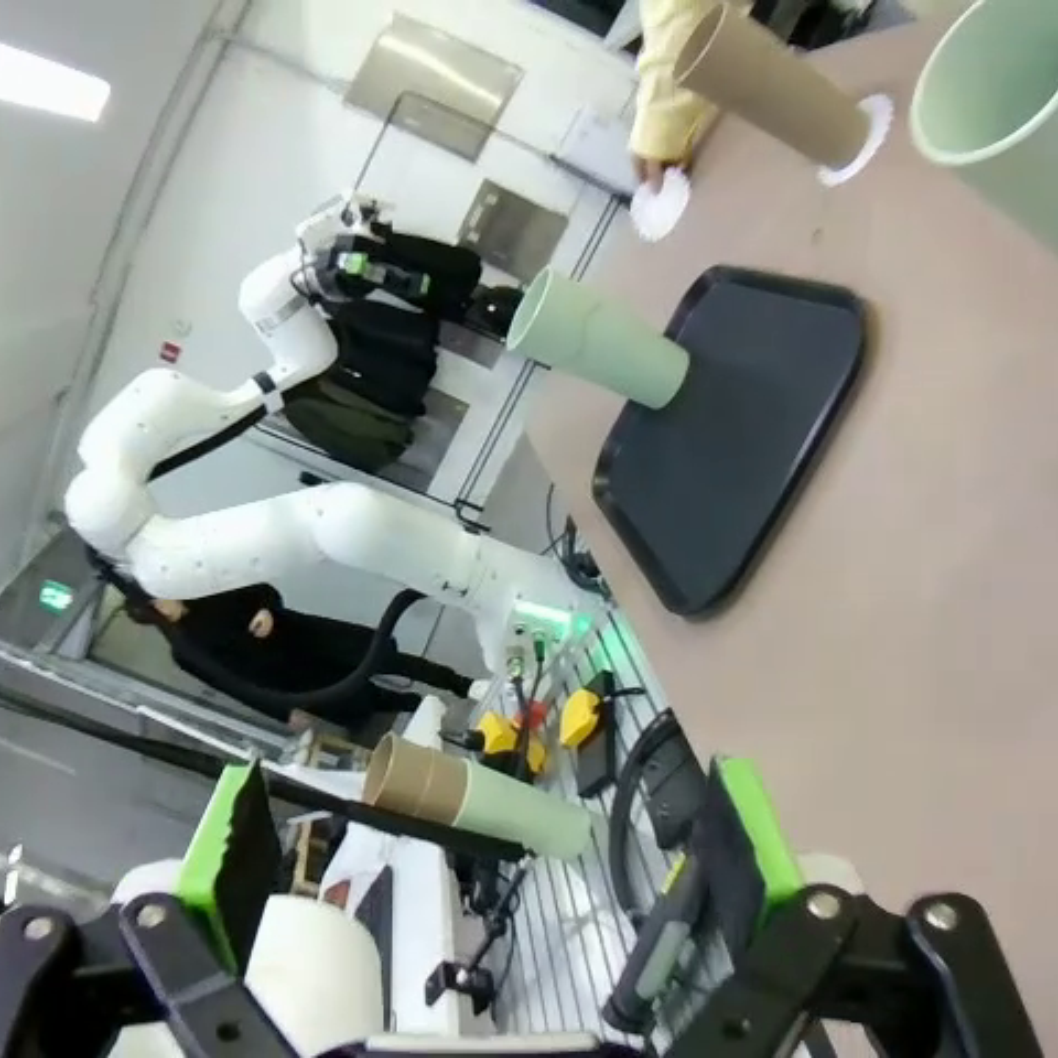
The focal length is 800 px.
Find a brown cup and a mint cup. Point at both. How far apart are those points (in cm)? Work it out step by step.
Brown cup: at (735, 60), depth ~ 49.9 cm
Mint cup: at (567, 329), depth ~ 68.0 cm
Gap across the image ~ 21.0 cm
Depth gap = 68.0 - 49.9 = 18.1 cm
Distance = sqrt(gap across the image**2 + depth gap**2) = sqrt(21.0**2 + 18.1**2) = 27.7 cm
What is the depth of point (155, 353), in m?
4.28
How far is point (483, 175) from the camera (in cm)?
399.7
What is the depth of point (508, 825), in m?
0.81
